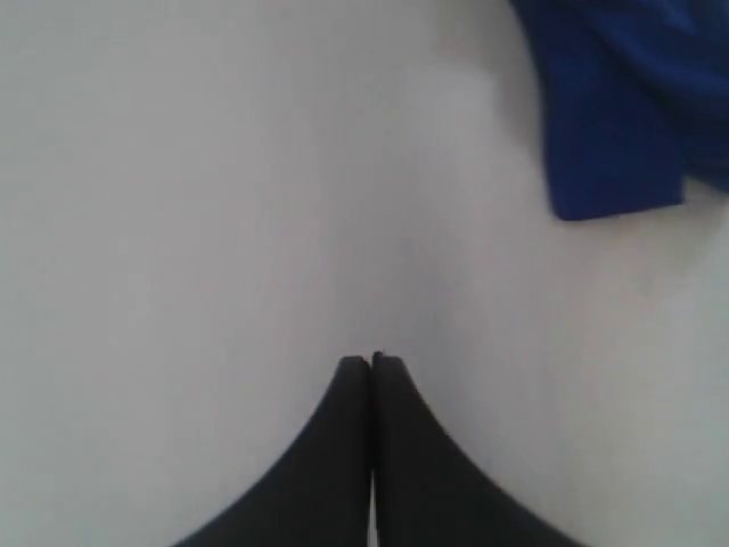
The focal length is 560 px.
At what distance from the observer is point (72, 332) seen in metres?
0.235

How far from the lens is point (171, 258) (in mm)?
256

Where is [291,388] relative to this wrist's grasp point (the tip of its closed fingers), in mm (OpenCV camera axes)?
(-35, 33, 140)

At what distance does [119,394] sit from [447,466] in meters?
0.197

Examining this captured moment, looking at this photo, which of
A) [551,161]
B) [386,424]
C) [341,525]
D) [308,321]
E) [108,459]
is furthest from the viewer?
[551,161]

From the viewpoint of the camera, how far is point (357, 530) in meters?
0.062

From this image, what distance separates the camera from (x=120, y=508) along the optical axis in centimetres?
22.5

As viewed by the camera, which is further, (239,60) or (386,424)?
(239,60)

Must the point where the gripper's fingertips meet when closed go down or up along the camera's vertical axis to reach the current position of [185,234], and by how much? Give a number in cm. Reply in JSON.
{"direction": "up", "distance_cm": 3.8}

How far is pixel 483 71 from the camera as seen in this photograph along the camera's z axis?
0.342 metres

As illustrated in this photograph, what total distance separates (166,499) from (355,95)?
0.216 metres

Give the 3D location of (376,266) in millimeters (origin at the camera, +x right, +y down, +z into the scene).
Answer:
(7, 9, 289)

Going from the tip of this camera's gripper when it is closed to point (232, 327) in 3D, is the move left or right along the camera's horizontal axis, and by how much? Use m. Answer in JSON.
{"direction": "left", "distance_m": 0.061}

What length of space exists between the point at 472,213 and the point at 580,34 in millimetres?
115

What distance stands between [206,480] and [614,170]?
26.5 cm

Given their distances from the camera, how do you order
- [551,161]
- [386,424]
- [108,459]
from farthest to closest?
1. [551,161]
2. [108,459]
3. [386,424]

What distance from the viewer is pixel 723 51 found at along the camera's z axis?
299 millimetres

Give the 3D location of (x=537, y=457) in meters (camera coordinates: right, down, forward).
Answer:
(0.090, 0.107, 0.290)

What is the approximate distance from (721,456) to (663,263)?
11.6cm

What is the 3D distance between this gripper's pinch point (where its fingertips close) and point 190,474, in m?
0.152

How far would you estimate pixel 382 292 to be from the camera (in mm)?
286

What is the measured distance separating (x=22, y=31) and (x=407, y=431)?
10.61 inches

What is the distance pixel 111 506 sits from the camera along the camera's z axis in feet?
0.734

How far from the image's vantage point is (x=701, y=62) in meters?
0.303

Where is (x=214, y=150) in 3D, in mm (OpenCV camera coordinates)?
(-72, -48, 275)

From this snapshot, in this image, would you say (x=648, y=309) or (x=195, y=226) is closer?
(x=195, y=226)
